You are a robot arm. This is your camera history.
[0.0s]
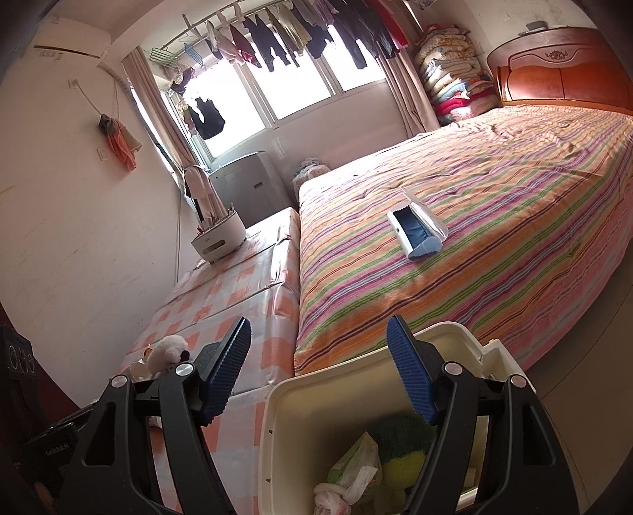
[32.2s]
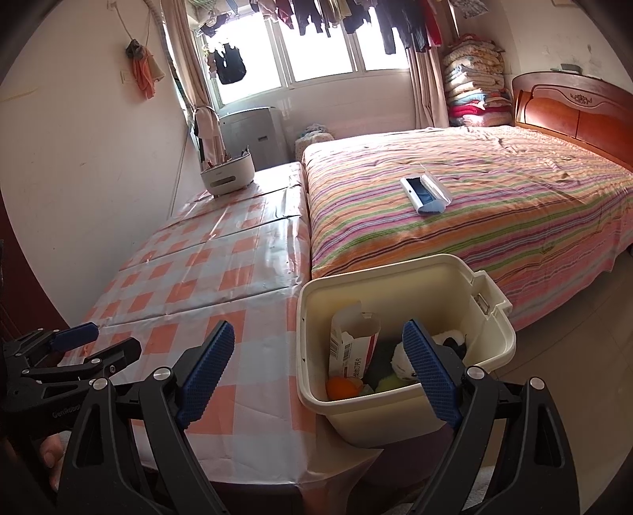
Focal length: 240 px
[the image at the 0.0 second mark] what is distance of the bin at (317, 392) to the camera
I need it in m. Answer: 0.229 m.
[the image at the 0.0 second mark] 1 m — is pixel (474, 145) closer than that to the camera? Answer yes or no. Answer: Yes.
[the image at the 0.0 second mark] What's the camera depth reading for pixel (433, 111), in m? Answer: 2.015 m.
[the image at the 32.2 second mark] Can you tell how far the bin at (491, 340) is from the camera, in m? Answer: 0.206 m.
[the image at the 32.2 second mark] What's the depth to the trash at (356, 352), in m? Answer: 0.300 m.
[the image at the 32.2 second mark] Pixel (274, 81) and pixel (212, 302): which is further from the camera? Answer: Pixel (274, 81).
